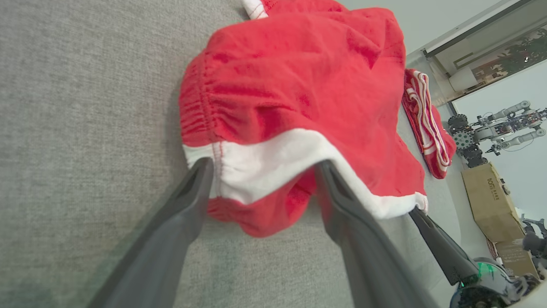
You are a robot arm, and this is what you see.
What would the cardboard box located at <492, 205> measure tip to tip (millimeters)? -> That's around 686 mm.
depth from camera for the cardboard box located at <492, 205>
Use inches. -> It's about 82.5 in away.
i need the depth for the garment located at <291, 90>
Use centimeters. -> 12.1 cm, roughly.
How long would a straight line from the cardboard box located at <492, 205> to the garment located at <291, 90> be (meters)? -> Just about 2.874 m.
